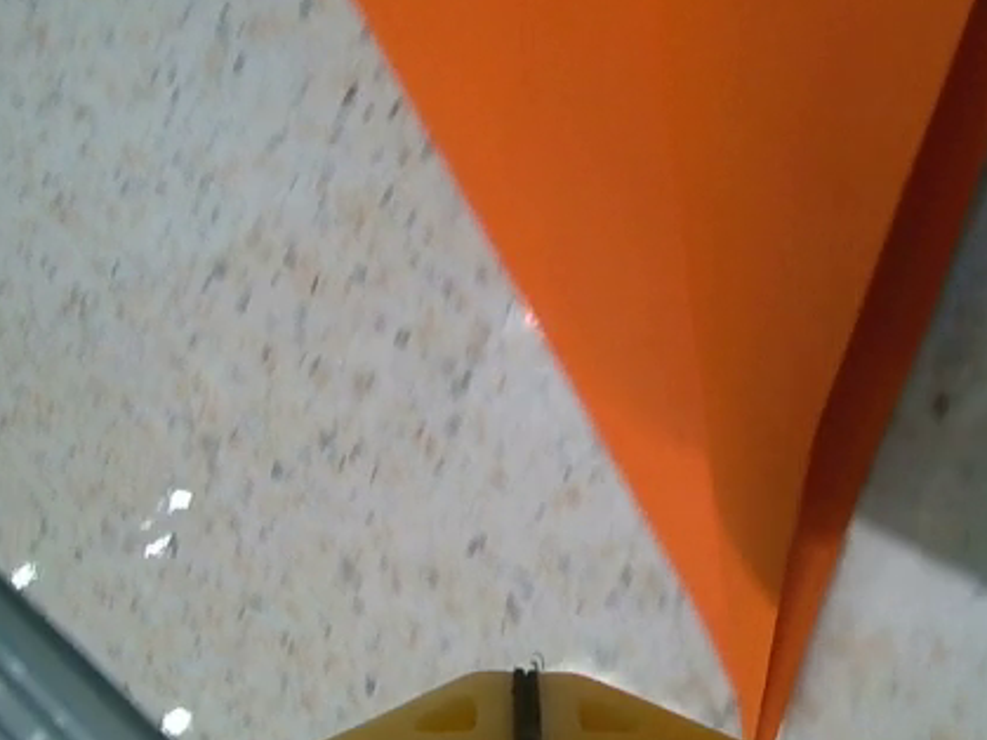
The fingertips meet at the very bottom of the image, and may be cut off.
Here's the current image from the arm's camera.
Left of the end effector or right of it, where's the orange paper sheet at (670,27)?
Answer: Right.
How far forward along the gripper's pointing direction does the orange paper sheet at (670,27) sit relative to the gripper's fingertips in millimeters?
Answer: 41 millimeters.
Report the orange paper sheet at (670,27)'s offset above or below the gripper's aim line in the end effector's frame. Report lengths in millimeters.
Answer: Up by 62 millimeters.
